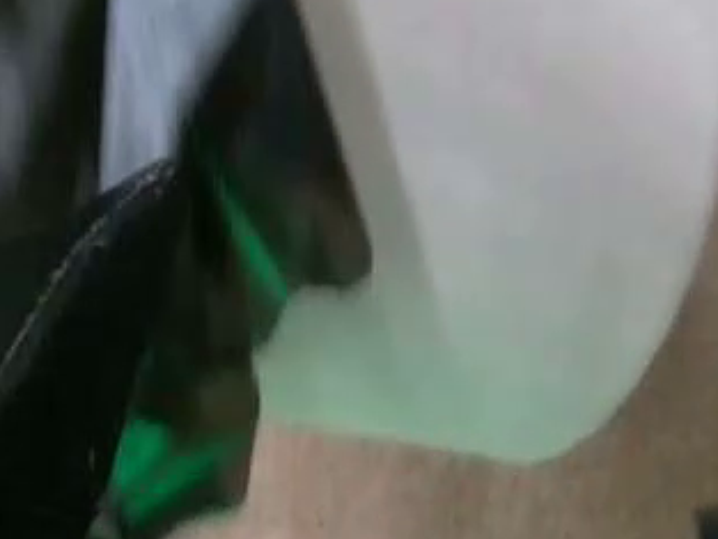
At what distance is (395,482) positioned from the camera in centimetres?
62.2

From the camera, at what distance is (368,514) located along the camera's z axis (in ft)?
2.089

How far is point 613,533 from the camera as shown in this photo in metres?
0.463

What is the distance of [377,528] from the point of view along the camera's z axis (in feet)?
2.051

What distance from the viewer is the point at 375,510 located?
63.0 cm

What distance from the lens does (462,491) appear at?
1.855 ft

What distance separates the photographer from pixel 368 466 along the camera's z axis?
65.4 centimetres

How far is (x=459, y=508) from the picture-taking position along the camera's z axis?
1.844 ft

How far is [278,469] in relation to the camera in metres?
0.753
